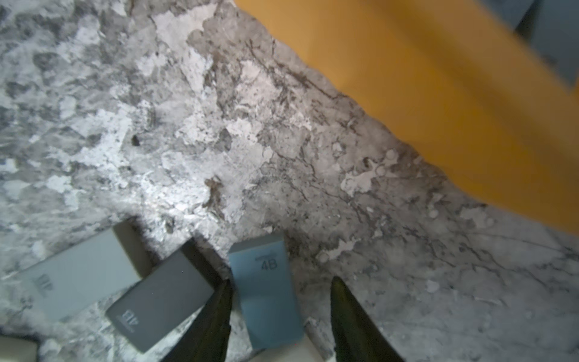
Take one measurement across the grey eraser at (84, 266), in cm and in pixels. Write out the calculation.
Real span ~ 2.4 cm
Edge pixels: (74, 245), (100, 299)
Apparent span = sqrt((100 - 74)**2 + (299 - 245)**2) = 60 px
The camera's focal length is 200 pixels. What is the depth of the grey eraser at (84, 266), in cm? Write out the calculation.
Distance from the camera = focal length * real span / apparent span = 200 * 2.4 / 60 = 8.0 cm
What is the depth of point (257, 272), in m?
0.088
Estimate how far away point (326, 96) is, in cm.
8.9
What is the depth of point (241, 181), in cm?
9.3
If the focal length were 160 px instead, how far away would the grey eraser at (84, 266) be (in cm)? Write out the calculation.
Distance from the camera = focal length * real span / apparent span = 160 * 2.4 / 60 = 6.4 cm
